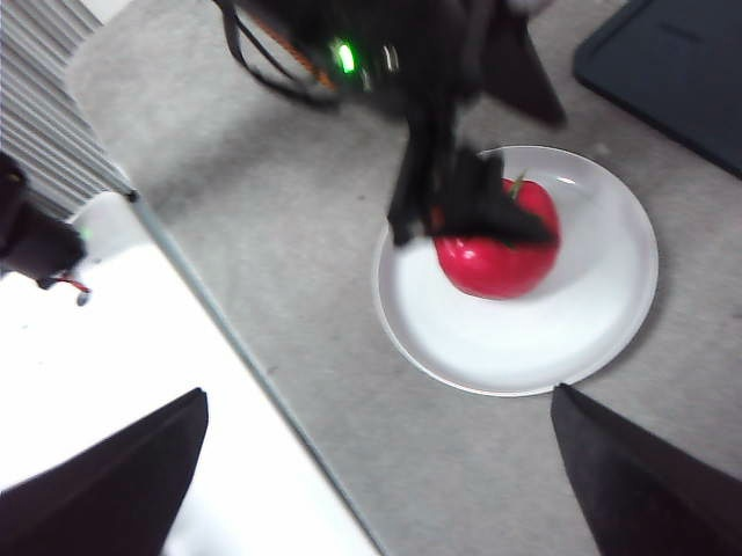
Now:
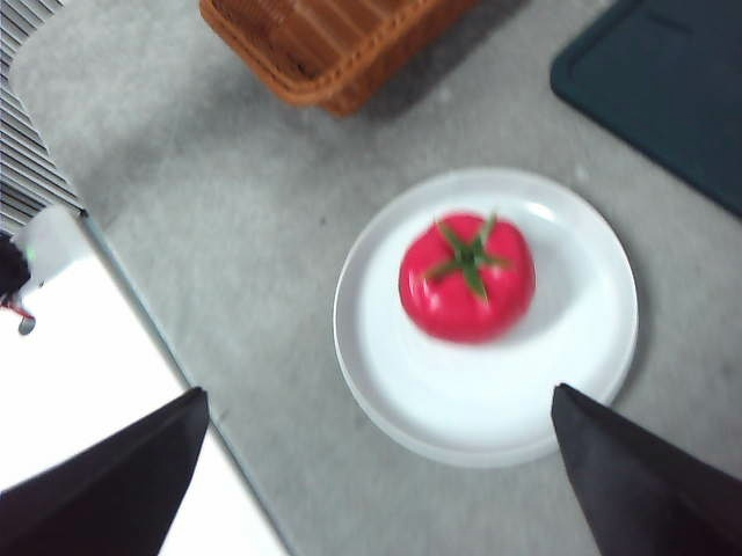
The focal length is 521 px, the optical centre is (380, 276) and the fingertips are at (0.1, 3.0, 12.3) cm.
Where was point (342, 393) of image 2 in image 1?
[382, 346]
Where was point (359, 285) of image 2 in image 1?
[397, 252]
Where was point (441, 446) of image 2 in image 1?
[474, 387]
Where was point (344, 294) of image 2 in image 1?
[384, 259]
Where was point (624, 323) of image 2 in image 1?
[643, 276]
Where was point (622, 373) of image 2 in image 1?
[641, 316]
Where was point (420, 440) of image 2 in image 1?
[455, 383]
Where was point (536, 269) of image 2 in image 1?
[563, 229]
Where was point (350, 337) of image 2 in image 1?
[389, 298]
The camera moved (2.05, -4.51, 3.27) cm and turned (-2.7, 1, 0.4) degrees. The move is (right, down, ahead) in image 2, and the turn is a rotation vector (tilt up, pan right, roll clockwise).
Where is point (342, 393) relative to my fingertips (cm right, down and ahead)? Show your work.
Same point in image 1: (382, 346)
Lens distortion: small
Corrected for the turn = (382, 346) rotated by (2.7, -1, -0.4) degrees = (373, 321)
Disparity in y = 321 − 393 = -72 px
Pixels from centre = 321 − 276 = 45 px
Depth = (focal length × move down − pixels from centre × move ahead) ÷ disparity = (521 × (-4.51) − 45 × 3.27) ÷ (-72) = (-2349.71 − 147.15) ÷ (-72) = -2496.86 ÷ (-72) = 34.7 cm
Right of the camera = (x − centre x) × depth ÷ focal length = (342 − 380) × 34.7 ÷ 521 = -2.5 cm
Down from the camera = (y − centre y) × depth ÷ focal length = (393 − 276) × 34.7 ÷ 521 = 7.8 cm
Offset = (right, down, depth) − fingertips = (-2.5, 7.8, 34.7) − (0.1, 3.0, 12.3) = (-2.6, 4.8, 22.4) cm
Between the fingers? no
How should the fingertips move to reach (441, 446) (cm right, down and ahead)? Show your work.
Same point in image 1: (474, 387)
Lens distortion: small
Corrected for the turn = (474, 387) rotated by (2.7, -1, -0.4) degrees = (465, 361)
Disparity in y = 361 − 446 = -85 px
Pixels from centre = 361 − 276 = 85 px
Depth = (focal length × move down − pixels from centre × move ahead) ÷ disparity = (521 × (-4.51) − 85 × 3.27) ÷ (-85) = (-2349.71 − 277.95) ÷ (-85) = -2627.66 ÷ (-85) = 30.9 cm
Right of the camera = (x − centre x) × depth ÷ focal length = (441 − 380) × 30.9 ÷ 521 = 3.6 cm
Down from the camera = (y − centre y) × depth ÷ focal length = (446 − 276) × 30.9 ÷ 521 = 10.1 cm
Offset = (right, down, depth) − fingertips = (3.6, 10.1, 30.9) − (0.1, 3.0, 12.3) = (3.5, 7.1, 18.6) cm
Between the fingers? no
